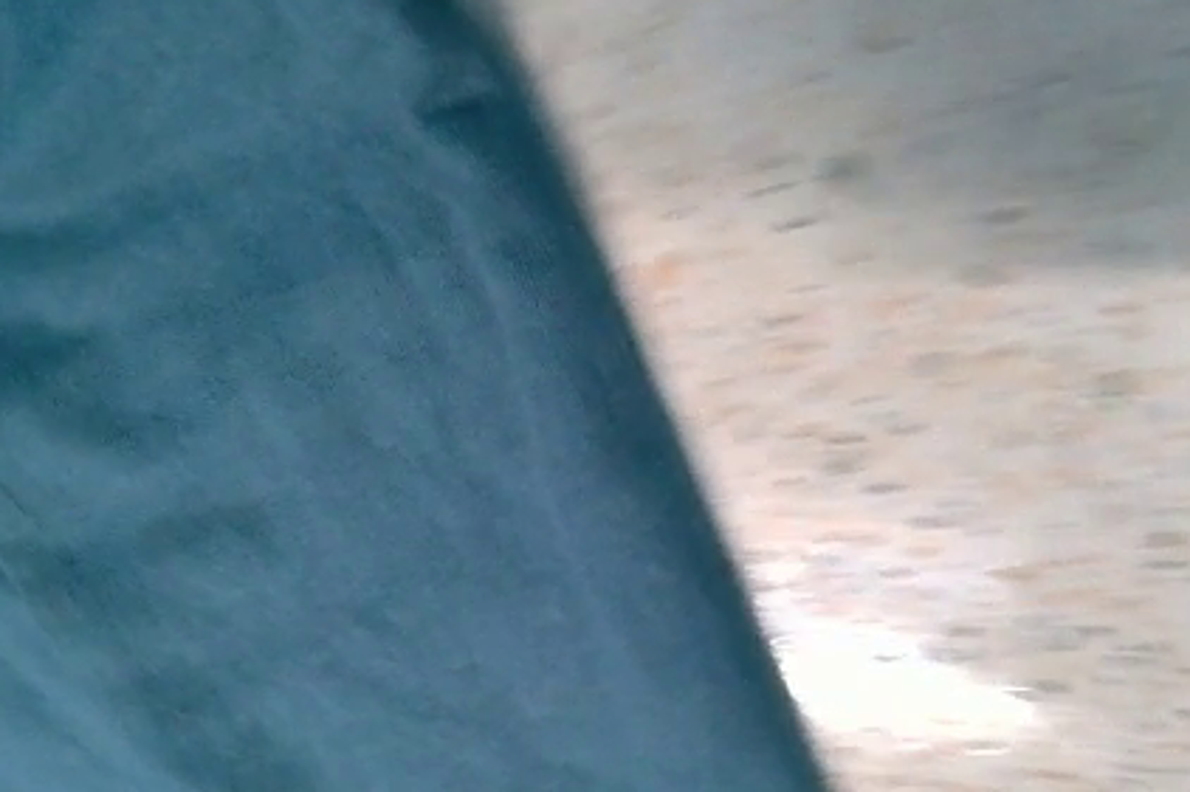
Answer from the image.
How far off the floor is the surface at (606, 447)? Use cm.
0.0 cm
